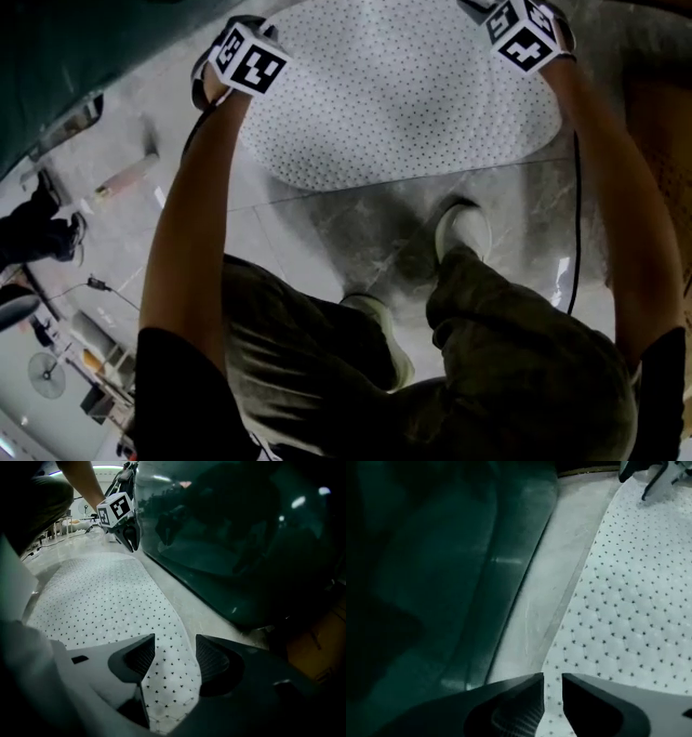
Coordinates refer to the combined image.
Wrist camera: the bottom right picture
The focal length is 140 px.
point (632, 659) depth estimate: 113 millimetres
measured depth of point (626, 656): 119 millimetres
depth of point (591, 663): 137 millimetres
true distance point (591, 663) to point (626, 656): 44 millimetres
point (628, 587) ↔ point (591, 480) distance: 422 millimetres
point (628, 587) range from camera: 149 millimetres
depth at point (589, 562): 196 millimetres
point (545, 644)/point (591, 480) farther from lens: point (591, 480)
